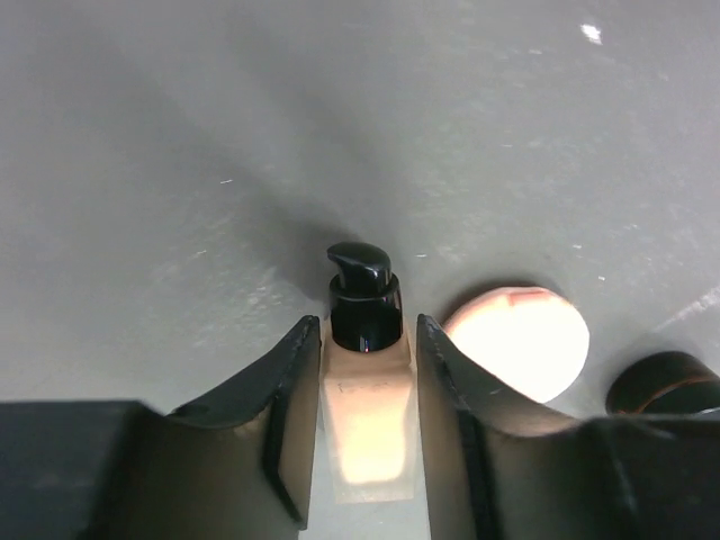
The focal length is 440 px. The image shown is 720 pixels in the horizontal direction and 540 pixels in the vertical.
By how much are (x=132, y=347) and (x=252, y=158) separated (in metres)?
0.087

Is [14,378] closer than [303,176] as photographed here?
No

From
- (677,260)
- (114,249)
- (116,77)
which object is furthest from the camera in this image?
(677,260)

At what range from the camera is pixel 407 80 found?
13.0cm

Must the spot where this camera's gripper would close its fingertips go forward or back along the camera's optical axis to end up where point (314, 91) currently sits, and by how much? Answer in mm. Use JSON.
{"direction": "back", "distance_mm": 20}

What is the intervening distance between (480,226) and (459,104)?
42 mm

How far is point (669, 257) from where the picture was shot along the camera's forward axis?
16.6 cm

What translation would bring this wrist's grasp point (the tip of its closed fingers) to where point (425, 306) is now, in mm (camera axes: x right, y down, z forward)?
(22, -6, 17)

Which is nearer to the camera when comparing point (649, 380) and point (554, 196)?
point (554, 196)

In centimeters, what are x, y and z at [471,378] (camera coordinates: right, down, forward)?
(2.2, 2.3, 9.2)

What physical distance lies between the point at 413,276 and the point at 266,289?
0.053 meters

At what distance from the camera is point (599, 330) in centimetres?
17.9

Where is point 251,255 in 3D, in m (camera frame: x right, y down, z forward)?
(-0.039, -0.005, 0.151)

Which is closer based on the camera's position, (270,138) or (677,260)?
(270,138)

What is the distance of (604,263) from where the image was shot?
0.539 ft

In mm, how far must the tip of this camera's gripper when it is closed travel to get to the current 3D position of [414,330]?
27

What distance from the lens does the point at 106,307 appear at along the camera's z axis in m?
0.155

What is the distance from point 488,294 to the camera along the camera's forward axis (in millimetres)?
162

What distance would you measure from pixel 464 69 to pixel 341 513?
205mm

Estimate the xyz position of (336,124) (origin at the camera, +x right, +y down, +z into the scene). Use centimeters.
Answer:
(-0.9, -4.5, 13.3)

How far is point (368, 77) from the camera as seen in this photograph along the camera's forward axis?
5.05 inches

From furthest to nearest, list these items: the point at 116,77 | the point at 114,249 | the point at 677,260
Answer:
the point at 677,260
the point at 114,249
the point at 116,77

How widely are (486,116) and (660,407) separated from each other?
0.434 ft

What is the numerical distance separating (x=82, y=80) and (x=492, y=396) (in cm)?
13.5

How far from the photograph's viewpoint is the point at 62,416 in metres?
0.036

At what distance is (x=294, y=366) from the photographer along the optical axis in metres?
0.100

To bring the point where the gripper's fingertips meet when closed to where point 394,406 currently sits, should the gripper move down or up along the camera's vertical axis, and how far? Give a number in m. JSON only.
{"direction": "down", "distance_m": 0.024}
